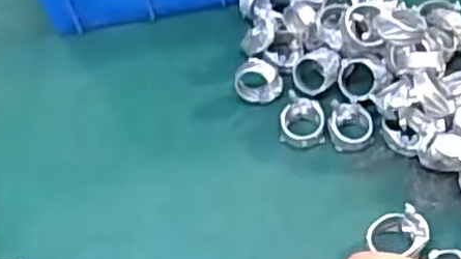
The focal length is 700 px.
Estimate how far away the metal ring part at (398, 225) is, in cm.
33.4
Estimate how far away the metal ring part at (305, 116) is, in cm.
38.4
